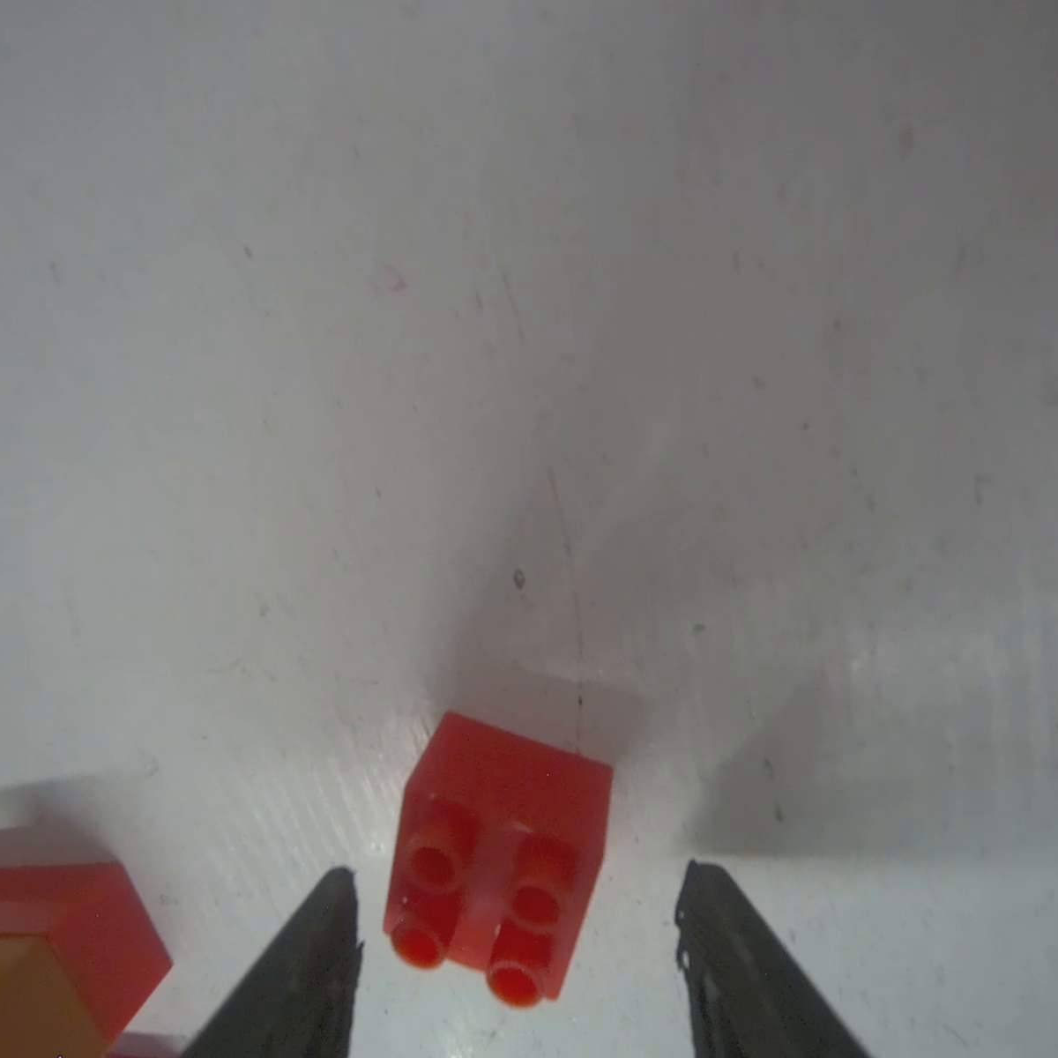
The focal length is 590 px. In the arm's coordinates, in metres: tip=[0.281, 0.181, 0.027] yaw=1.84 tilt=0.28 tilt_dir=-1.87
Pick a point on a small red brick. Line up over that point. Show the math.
Small red brick: at (504, 851)
Spot straight below the gripper: (506, 889)
Error right in the picture ≈ 0.000 m
Error up in the picture ≈ 0.010 m
Picture right, in the arm's axes = (cos(yaw), sin(yaw)) = (cos(1.84), sin(1.84)) = (-0.266, 0.964)
Picture up, in the arm's axes = (-sin(yaw), cos(yaw)) = (-0.964, -0.266)
Move = error right × picture right + error up × picture up = 0.000 × (-0.266, 0.964) + 0.010 × (-0.964, -0.266) = (-0.010, -0.003) m
Target = tip + move = (0.281, 0.181) + (-0.010, -0.003) = (0.271, 0.178) m
Distance to move = √((-0.010)² + (-0.003)²) = 0.010 m
Lined up before the move (within 0.02 m)? 0.010 < 0.02, so yes
